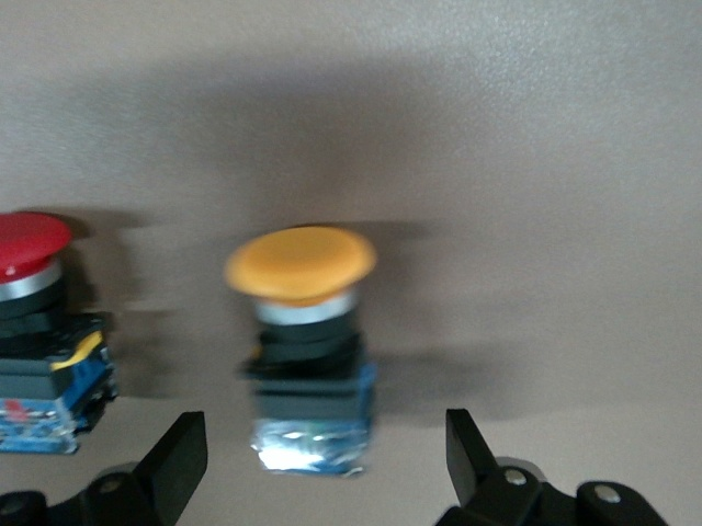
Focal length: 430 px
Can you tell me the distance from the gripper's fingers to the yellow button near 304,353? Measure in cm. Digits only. 5.0
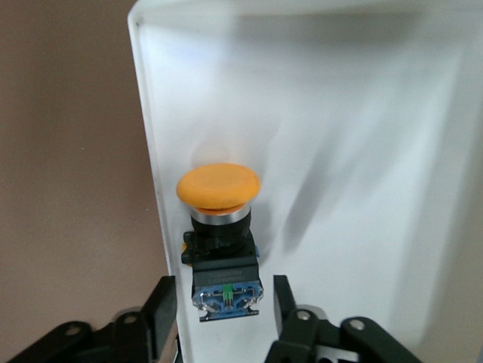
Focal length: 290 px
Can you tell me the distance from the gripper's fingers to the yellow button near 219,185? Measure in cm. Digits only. 8.0
